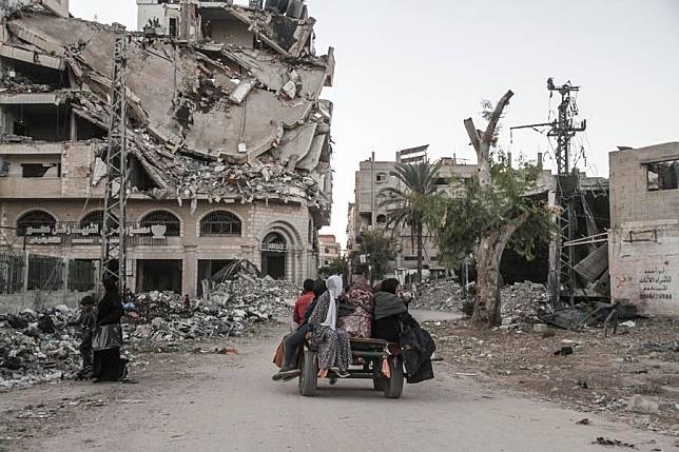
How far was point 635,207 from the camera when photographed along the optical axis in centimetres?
2486

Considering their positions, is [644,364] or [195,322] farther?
[195,322]

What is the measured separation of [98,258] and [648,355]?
43145 millimetres

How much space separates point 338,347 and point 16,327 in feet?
39.4

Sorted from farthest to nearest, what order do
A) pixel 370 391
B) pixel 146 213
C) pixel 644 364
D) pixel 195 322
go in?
pixel 146 213, pixel 195 322, pixel 644 364, pixel 370 391

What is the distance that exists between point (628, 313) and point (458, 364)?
10.5 meters

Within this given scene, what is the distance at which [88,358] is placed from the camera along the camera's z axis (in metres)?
12.2

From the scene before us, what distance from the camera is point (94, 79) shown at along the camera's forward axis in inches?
2207

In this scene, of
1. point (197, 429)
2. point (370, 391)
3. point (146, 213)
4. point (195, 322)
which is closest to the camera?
point (197, 429)

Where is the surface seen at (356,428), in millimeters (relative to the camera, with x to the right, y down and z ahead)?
(172, 2007, 7262)

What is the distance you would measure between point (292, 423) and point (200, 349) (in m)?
12.6

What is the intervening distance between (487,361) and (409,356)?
7467mm

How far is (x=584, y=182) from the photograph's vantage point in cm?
3083

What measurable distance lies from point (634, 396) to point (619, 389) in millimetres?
1607

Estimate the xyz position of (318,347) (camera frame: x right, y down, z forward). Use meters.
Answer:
(-0.27, 1.56, 9.45)

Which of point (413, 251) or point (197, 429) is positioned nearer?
point (197, 429)

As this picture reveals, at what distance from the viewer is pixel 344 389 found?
426 inches

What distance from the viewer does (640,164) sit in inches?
971

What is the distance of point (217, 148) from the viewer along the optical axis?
56844 mm

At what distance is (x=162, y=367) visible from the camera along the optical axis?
1506 centimetres

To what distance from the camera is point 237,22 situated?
2547 inches

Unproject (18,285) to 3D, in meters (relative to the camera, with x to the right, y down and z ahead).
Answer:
(-9.94, 1.83, 22.69)

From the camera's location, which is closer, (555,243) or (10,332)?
(10,332)
